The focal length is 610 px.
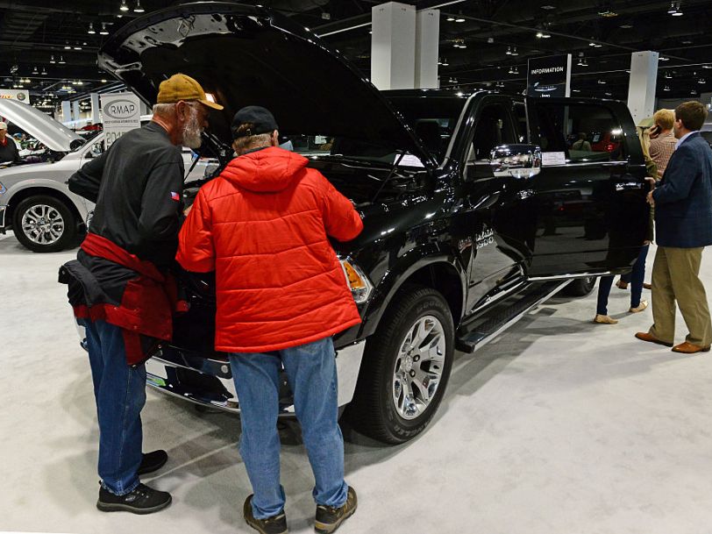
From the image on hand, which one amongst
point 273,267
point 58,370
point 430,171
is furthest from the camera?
point 58,370

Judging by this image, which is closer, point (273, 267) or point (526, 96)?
point (273, 267)

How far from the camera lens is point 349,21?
562 inches

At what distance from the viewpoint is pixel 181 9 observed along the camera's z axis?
240cm

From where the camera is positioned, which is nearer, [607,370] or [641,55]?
[607,370]

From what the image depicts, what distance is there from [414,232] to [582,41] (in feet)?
61.7

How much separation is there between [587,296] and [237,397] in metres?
4.29

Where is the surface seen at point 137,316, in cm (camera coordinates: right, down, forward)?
(-82, 19, 229)

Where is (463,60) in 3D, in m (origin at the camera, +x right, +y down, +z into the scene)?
(4.04, -7.74, 22.91)

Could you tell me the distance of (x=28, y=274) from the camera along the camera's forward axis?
6.56 meters

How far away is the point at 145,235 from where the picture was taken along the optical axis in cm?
216

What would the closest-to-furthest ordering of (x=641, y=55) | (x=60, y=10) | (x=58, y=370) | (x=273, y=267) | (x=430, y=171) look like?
(x=273, y=267), (x=430, y=171), (x=58, y=370), (x=60, y=10), (x=641, y=55)

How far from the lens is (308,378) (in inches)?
85.9

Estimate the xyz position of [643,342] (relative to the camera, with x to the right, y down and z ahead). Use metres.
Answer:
(2.12, 0.56, 4.48)

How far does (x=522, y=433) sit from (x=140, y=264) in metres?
2.03

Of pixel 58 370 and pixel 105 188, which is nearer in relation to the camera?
pixel 105 188

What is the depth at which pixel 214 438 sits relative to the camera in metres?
3.08

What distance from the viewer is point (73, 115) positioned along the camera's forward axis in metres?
46.9

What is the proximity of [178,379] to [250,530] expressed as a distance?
67 cm

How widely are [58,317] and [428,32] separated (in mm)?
9857

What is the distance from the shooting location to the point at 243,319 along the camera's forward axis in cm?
208

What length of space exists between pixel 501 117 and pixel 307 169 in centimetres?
202

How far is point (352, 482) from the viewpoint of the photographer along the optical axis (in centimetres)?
267
